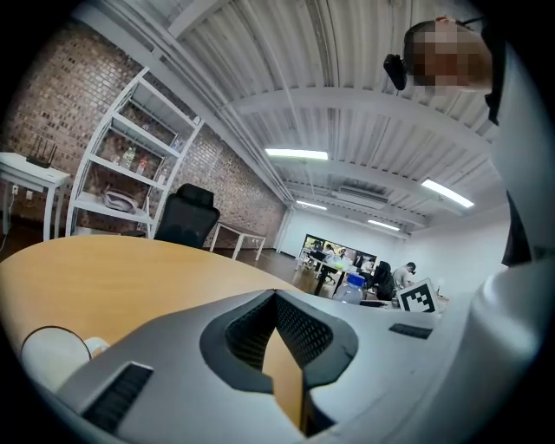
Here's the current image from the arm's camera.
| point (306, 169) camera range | 10 feet |
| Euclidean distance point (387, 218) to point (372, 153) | 11 feet |
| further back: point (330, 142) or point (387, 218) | point (387, 218) |
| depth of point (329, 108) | 5 feet |
